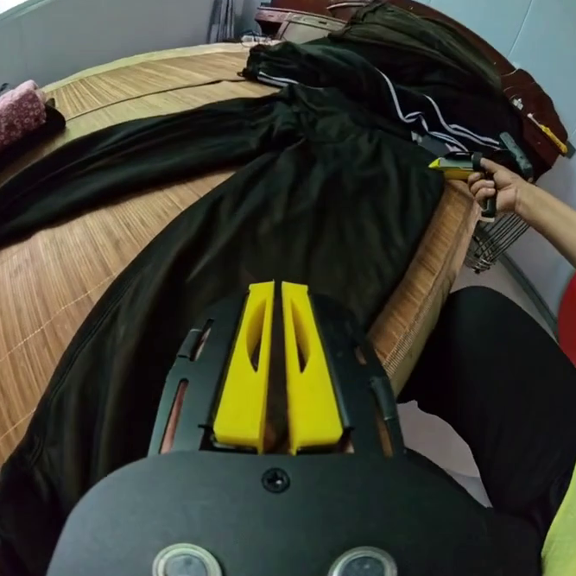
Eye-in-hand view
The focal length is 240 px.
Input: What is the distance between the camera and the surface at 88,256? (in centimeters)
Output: about 21.1cm
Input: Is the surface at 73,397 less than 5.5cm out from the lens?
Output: no
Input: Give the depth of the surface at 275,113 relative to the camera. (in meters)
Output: about 0.403m
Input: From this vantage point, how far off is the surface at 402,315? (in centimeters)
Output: about 25.0cm
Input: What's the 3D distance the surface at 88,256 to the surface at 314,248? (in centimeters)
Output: about 25.1cm
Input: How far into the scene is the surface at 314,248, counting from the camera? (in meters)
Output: about 0.257m
